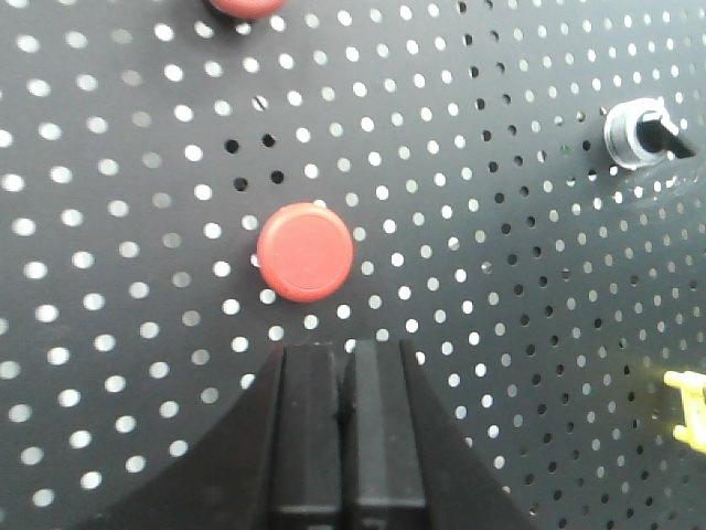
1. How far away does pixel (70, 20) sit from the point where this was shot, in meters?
Its depth is about 0.206 meters.
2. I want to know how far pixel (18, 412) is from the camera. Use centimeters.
That's 19.9 centimeters.
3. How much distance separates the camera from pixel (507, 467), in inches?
That's 11.3 inches.
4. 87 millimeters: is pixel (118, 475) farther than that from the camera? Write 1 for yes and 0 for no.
1
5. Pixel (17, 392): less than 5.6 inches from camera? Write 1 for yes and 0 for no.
0
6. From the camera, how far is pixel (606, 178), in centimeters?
Depth: 30.9 centimeters.
